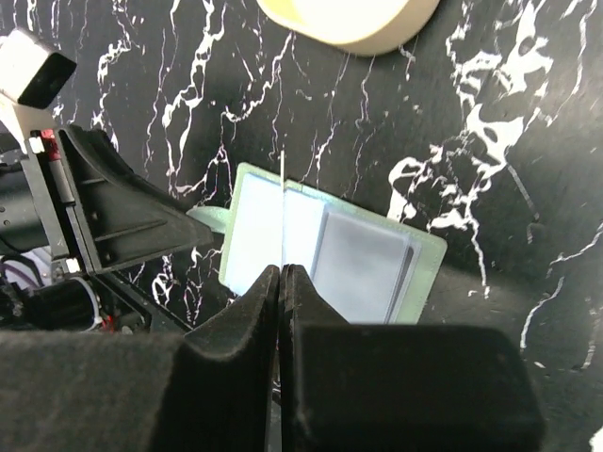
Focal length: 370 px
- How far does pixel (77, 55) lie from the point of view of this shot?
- about 0.383 meters
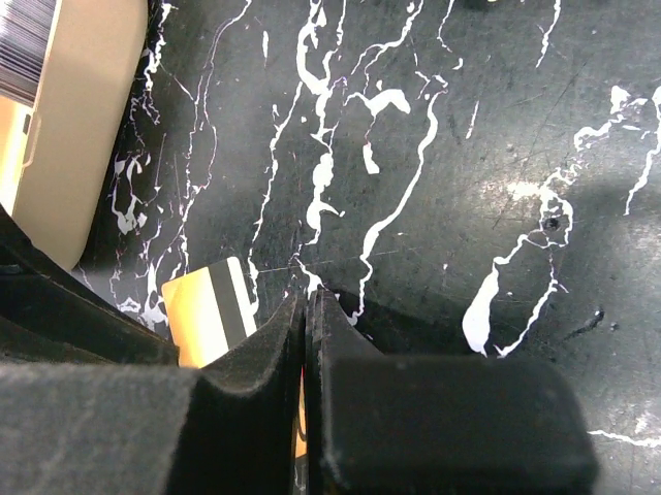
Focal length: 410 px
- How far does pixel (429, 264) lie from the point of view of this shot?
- about 0.135 meters
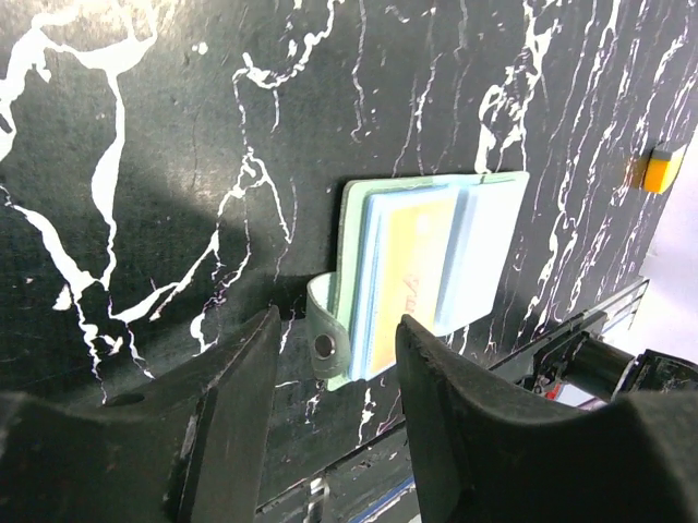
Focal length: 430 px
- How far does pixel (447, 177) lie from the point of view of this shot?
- about 0.222 meters
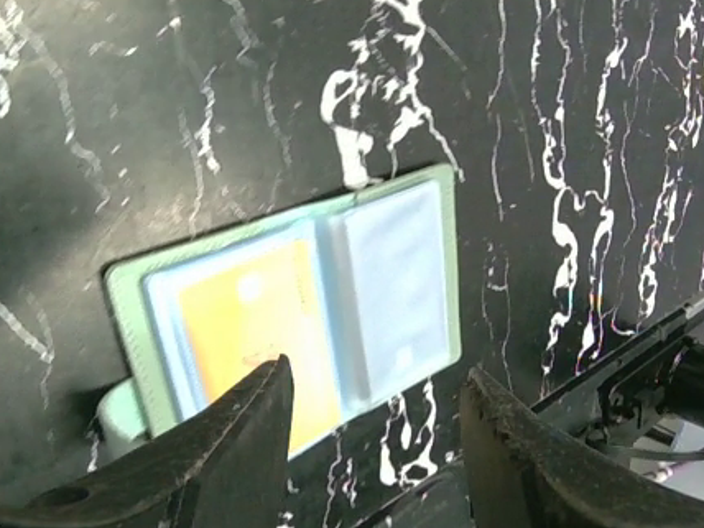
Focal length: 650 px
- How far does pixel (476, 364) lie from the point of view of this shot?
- about 0.350 meters
